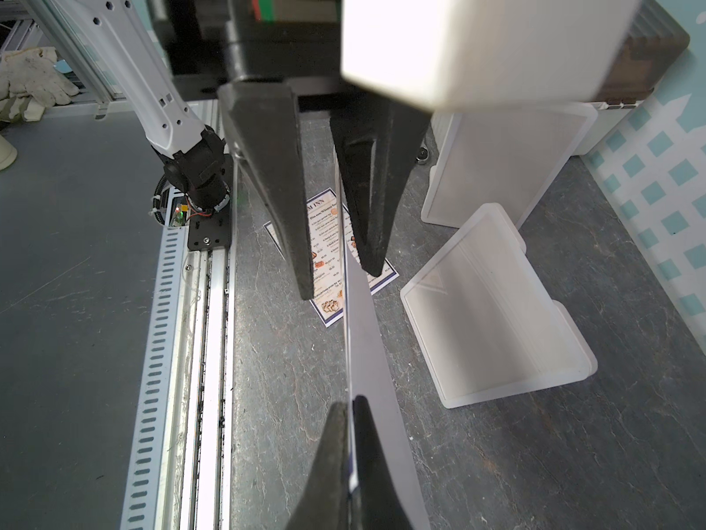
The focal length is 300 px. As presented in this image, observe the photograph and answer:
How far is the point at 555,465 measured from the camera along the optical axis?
403mm

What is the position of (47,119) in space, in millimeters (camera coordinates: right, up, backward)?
(-661, 293, -613)

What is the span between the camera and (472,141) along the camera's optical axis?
421mm

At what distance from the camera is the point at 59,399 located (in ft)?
1.32

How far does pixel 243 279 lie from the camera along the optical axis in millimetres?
489

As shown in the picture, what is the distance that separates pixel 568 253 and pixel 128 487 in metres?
0.74

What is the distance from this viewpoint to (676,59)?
492mm

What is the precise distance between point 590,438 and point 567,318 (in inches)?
10.47

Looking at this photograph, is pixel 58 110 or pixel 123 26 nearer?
pixel 123 26

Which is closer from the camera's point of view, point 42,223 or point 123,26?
point 123,26

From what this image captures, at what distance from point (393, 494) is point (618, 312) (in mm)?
605

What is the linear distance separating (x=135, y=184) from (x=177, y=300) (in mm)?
255

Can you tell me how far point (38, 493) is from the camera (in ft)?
1.18

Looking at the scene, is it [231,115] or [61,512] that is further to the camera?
[61,512]

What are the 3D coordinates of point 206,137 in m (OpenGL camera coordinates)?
(-0.214, 0.173, -0.420)

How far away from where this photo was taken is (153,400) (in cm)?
41.0

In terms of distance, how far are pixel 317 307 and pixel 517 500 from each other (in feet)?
1.15

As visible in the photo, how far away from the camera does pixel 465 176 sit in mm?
464

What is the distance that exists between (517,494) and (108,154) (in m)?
0.87

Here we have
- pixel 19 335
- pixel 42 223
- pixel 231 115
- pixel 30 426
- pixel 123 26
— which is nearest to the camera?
pixel 231 115

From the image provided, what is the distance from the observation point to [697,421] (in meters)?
0.43

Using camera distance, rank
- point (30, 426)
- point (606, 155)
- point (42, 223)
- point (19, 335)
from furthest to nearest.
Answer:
point (606, 155) > point (42, 223) > point (19, 335) > point (30, 426)

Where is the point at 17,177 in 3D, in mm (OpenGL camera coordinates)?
(-647, 157, -548)
